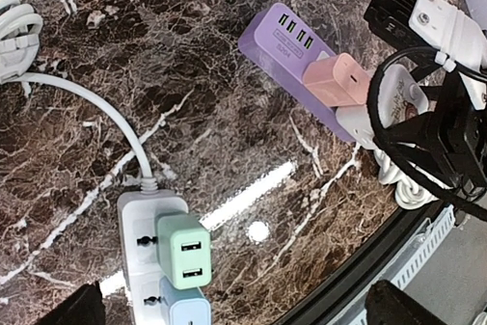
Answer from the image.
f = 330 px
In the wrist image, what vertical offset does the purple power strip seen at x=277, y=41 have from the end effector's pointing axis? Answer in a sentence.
In gripper coordinates, the vertical delta from the gripper's pointing axis to the purple power strip seen at x=277, y=41 is 4.5 centimeters up.
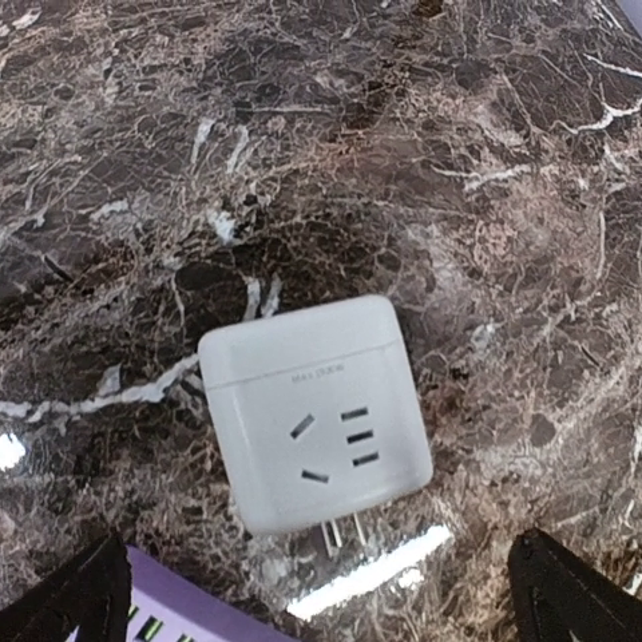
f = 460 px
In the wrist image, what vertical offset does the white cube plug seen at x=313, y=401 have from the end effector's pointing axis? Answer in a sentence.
In gripper coordinates, the vertical delta from the gripper's pointing axis to the white cube plug seen at x=313, y=401 is 2.1 centimeters up.
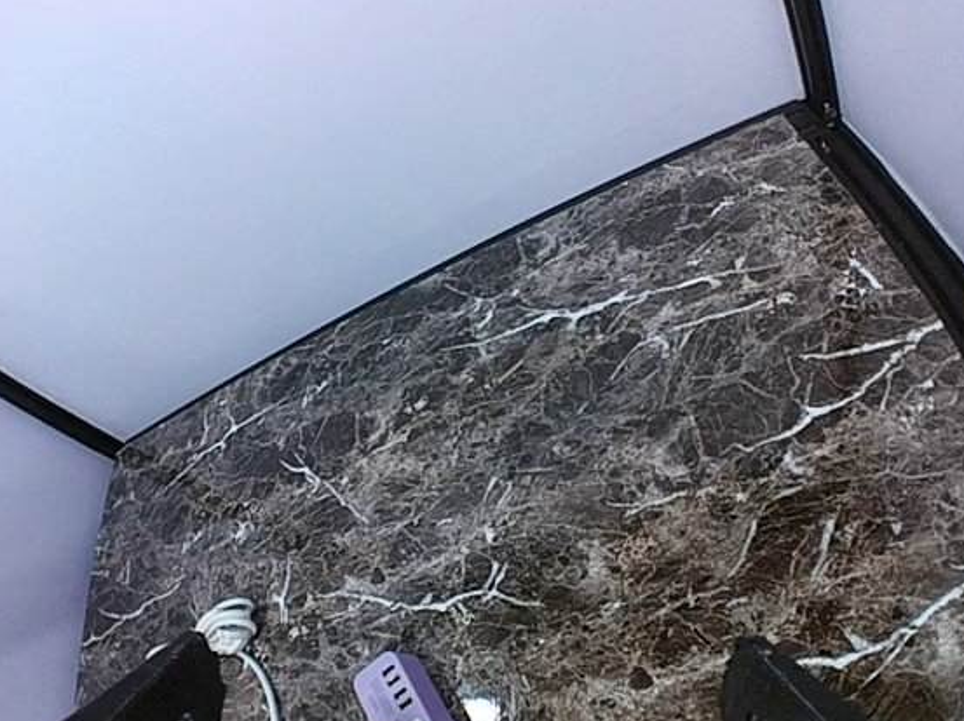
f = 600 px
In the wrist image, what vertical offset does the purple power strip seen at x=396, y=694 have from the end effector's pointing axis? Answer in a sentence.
In gripper coordinates, the vertical delta from the gripper's pointing axis to the purple power strip seen at x=396, y=694 is 30.1 centimeters down.
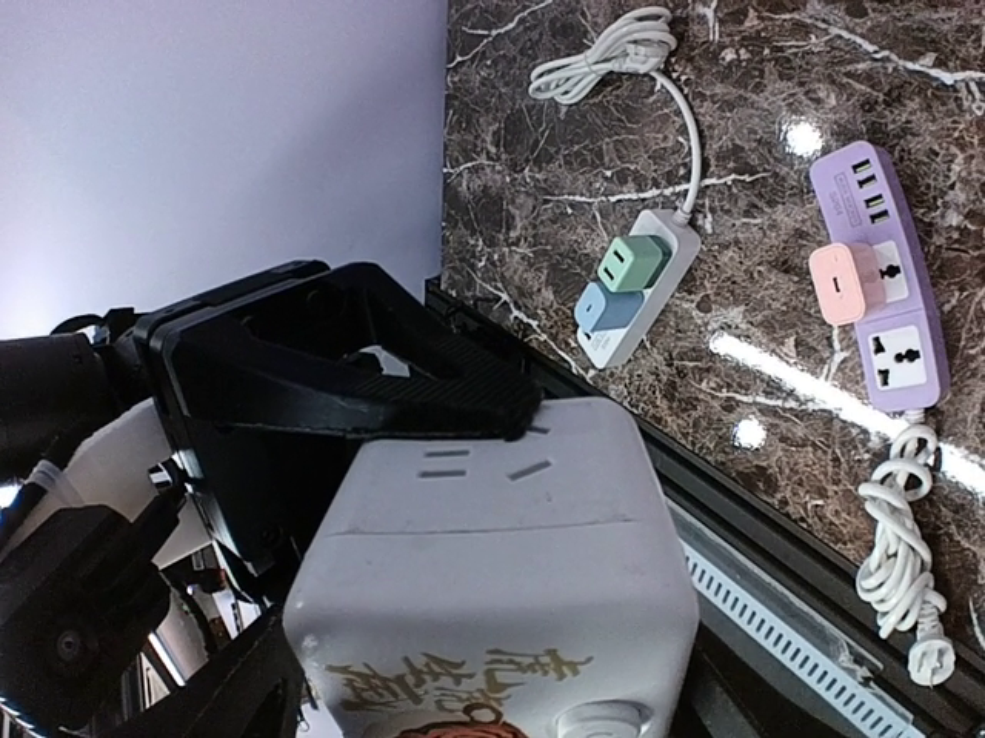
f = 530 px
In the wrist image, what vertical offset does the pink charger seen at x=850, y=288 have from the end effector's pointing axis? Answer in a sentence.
In gripper coordinates, the vertical delta from the gripper's pointing axis to the pink charger seen at x=850, y=288 is 2.9 centimeters up.
